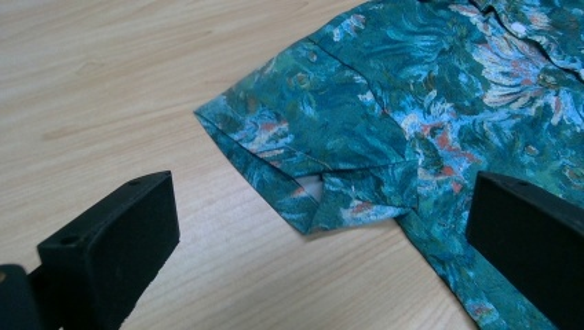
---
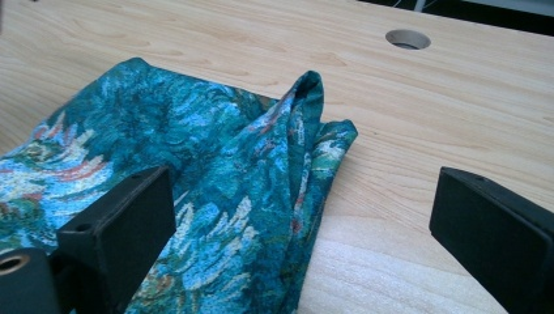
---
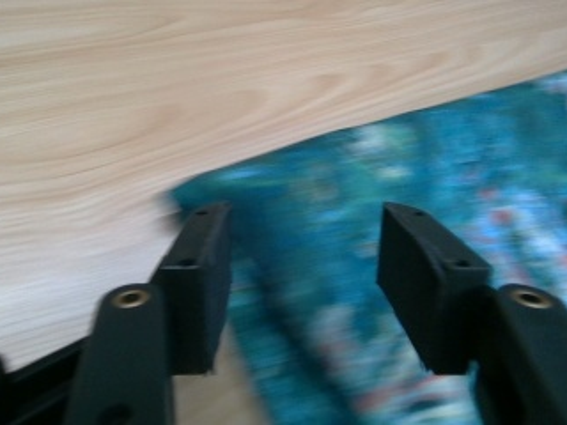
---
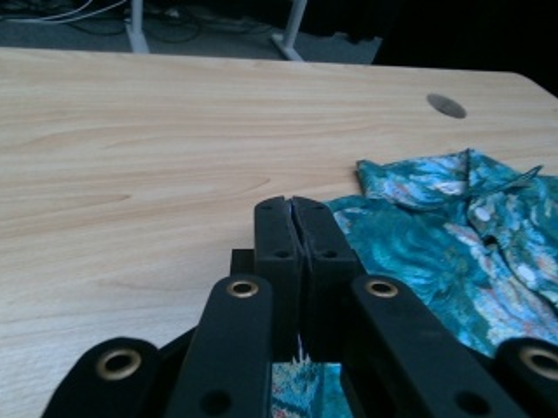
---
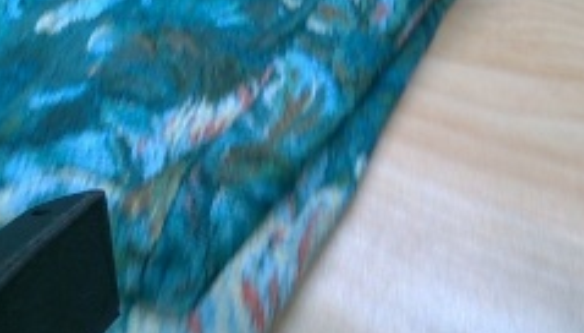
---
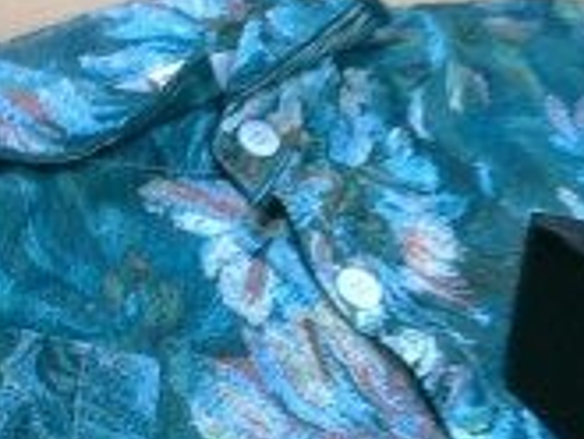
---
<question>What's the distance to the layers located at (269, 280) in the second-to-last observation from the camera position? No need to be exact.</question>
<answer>12 centimetres</answer>
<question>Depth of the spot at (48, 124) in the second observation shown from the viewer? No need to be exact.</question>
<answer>18 centimetres</answer>
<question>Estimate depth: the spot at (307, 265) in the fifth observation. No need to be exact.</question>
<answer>13 centimetres</answer>
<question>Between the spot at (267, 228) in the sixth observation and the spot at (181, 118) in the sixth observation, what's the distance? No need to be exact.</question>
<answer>4 centimetres</answer>
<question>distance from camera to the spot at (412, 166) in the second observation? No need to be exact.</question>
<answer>20 centimetres</answer>
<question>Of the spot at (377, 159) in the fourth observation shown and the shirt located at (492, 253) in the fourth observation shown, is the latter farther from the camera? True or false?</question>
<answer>false</answer>
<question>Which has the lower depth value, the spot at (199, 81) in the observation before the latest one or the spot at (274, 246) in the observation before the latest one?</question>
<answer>the spot at (274, 246) in the observation before the latest one</answer>
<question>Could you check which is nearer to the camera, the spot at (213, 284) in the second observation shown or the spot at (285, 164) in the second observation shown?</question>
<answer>the spot at (213, 284) in the second observation shown</answer>
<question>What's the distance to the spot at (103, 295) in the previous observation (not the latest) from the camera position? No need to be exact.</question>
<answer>8 centimetres</answer>
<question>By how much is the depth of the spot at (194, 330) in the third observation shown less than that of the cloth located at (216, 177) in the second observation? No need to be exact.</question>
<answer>9 centimetres</answer>
